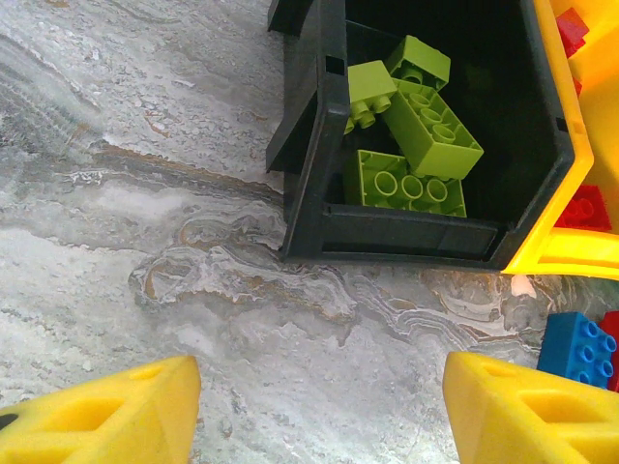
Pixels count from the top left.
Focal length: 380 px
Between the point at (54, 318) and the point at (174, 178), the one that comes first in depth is the point at (54, 318).
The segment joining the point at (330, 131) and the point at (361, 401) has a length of 12.7 cm.
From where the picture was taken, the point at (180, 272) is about 16.6 cm away.
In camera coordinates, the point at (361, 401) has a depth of 18.0 cm.
